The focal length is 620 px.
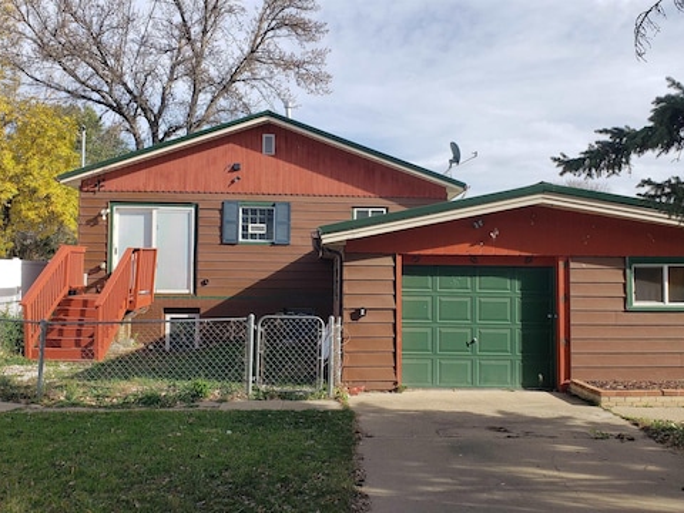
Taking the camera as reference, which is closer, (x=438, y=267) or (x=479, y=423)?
(x=479, y=423)

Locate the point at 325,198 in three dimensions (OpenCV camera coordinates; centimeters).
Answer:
(-36, -128, 1371)

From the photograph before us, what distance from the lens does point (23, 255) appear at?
29.0 m

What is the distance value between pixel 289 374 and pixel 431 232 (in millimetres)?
3069

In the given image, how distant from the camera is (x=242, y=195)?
44.8ft

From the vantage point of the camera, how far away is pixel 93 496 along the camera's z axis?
15.1 feet

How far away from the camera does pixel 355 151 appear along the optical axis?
13.6 metres

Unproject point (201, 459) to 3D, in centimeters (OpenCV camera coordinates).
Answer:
(-121, 176, 543)

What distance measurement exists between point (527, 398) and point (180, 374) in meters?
5.22

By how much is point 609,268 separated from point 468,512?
5.69 meters

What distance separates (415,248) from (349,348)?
1.72 meters

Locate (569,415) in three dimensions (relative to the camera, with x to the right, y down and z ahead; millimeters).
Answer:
(2765, 1933, 7403)

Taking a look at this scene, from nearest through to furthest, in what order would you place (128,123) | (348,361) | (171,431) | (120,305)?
(171,431) → (348,361) → (120,305) → (128,123)

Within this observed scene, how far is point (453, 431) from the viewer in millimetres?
6673

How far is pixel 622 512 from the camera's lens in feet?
14.5

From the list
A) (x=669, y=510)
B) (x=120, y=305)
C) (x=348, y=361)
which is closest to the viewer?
(x=669, y=510)

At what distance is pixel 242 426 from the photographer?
6567 mm

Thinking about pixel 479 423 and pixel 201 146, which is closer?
pixel 479 423

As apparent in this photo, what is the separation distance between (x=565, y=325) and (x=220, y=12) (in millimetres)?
22096

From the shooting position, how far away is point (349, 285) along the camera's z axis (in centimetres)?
891

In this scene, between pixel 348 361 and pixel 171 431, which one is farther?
pixel 348 361

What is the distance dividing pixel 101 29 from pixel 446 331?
2176cm

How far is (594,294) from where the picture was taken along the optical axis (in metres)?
8.95
